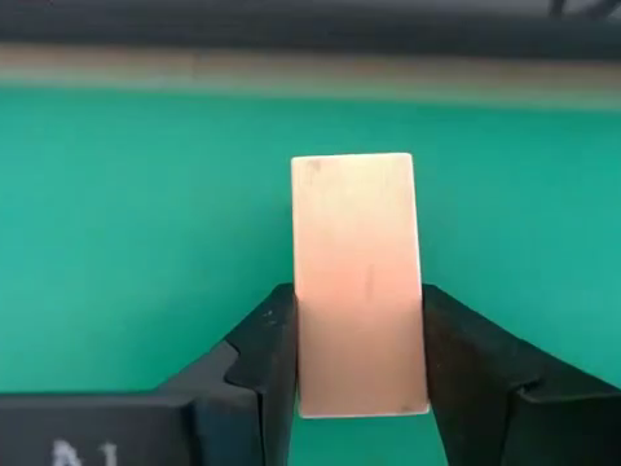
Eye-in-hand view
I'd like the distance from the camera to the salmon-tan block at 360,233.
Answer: 10 cm
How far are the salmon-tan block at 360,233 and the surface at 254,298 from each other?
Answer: 6 cm
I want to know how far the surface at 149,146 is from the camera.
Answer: 14 cm
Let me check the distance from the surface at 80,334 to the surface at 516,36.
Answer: 18 cm
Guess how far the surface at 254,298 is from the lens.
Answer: 14 cm
